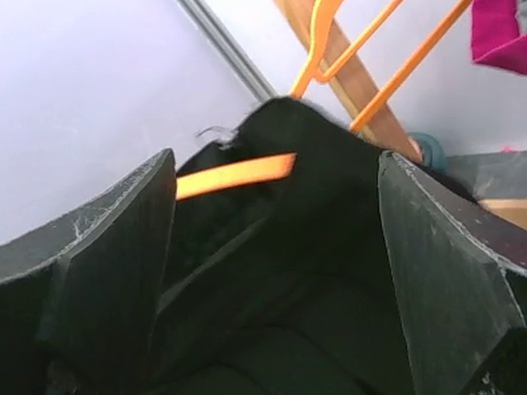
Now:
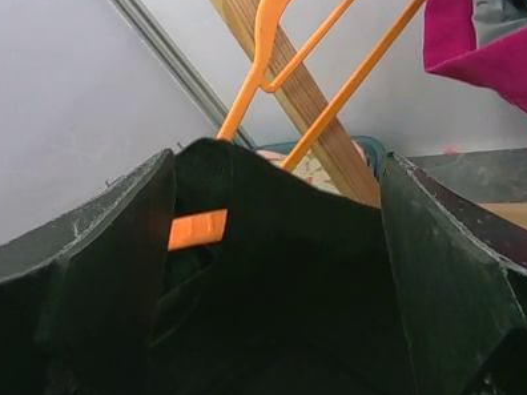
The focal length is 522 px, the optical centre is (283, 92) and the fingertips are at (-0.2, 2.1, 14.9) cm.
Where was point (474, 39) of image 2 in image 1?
[519, 32]
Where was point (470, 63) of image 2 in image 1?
[513, 51]
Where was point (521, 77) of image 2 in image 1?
out of view
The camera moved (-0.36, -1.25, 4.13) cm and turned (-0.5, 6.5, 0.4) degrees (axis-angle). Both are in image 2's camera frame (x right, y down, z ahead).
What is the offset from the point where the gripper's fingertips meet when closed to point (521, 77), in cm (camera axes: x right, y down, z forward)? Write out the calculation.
In image 1: out of view, so can't triangulate
Depth ≈ 24.1 cm
Right of the camera = (x − centre x) × depth / focal length = (521 − 283) × 24.1 / 522 = 11.0 cm
Down from the camera = (y − centre y) × depth / focal length = (77 − 92) × 24.1 / 522 = -0.7 cm
Offset = (right, down, depth) − fingertips = (11.0, -0.7, 24.1) − (-0.2, 2.1, 14.9) = (11.2, -2.8, 9.2) cm
Would the fingertips close on that exact spot? no
